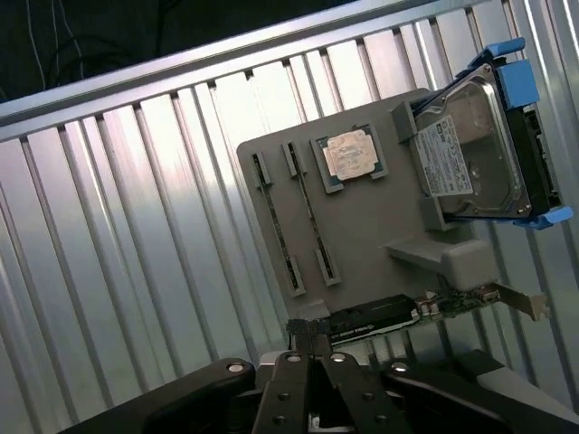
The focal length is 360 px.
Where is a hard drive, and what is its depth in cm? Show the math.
Position in the image: (477, 151)
Edges: (460, 80), (495, 217)
Apparent size = sqrt((495 - 460)**2 + (217 - 80)**2) = 141 px
Actual size ~ 10.0 cm
Distance = focal length * actual size / apparent size = 360 * 10.0 / 141 = 25.5 cm
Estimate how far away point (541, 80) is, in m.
0.376
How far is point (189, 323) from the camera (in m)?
0.368
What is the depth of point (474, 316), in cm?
38.1
